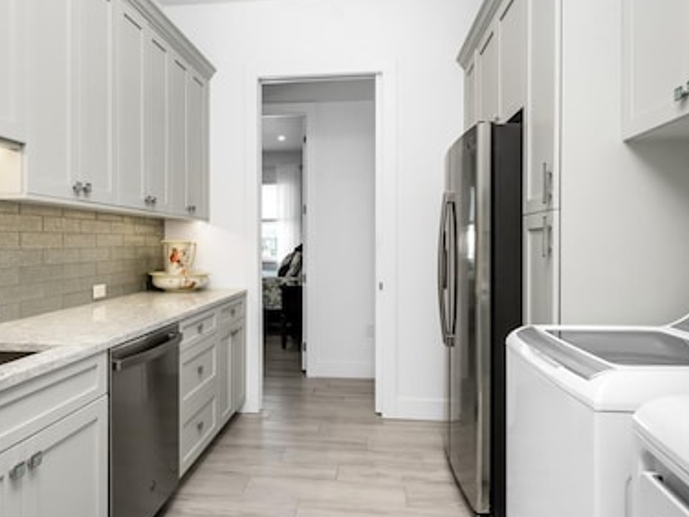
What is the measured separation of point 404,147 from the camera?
408 centimetres

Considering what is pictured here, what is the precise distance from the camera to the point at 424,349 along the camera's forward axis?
13.5ft

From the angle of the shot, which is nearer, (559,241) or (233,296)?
(559,241)

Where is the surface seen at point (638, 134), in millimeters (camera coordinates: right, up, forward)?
(973, 417, 2058)

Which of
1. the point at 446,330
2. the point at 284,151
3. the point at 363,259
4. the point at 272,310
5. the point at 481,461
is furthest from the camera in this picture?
the point at 284,151

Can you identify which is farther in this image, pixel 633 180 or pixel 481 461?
pixel 481 461

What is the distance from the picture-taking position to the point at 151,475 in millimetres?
2245

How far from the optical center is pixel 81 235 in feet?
9.29

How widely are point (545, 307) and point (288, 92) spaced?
3431mm

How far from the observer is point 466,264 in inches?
109

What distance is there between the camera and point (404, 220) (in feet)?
13.4

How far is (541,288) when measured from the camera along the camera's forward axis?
234 cm

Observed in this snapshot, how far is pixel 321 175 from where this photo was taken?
534cm

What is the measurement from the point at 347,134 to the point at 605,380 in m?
4.33

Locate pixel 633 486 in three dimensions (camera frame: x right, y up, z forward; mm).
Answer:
(545, -438, 1178)

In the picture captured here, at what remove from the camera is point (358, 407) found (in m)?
4.31

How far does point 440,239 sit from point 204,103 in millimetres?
2002

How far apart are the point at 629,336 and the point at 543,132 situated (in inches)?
34.3

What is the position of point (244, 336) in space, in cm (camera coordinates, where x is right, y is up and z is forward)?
(-73, -56, 403)

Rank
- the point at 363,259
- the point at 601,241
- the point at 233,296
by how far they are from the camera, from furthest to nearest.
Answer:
the point at 363,259 → the point at 233,296 → the point at 601,241

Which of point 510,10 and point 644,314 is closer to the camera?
point 644,314

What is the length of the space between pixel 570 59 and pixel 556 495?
4.98 feet

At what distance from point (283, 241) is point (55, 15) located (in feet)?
26.6
